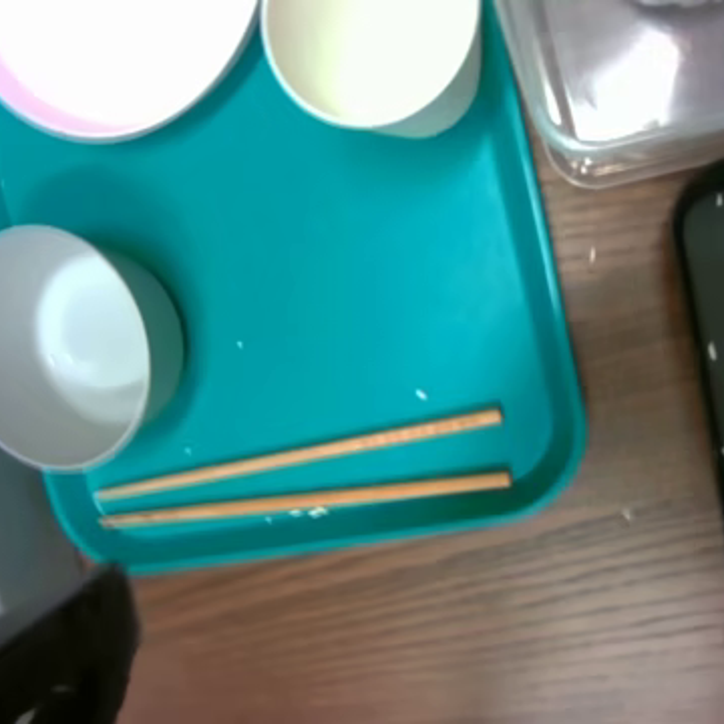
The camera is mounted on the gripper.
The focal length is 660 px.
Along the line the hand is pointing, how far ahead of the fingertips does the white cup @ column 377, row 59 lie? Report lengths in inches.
7.1

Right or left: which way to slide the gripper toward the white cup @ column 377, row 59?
left

